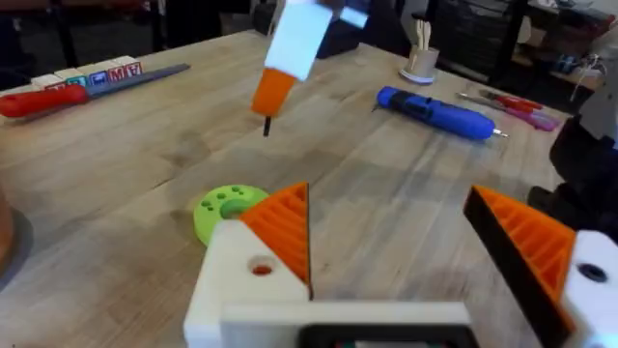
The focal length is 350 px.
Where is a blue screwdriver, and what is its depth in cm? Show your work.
Position in the image: (454, 119)
Endpoints: (378, 96), (507, 135)
Apparent span = √((507 − 378)² + (135 − 96)²) = 135 px
Physical span ≈ 24.6 cm
Distance from the camera = focal length × physical span ÷ apparent span = 350 × 24.6 ÷ 135 = 63.8 cm
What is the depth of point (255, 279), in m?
0.108
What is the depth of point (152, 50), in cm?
263.3
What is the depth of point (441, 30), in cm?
170.0
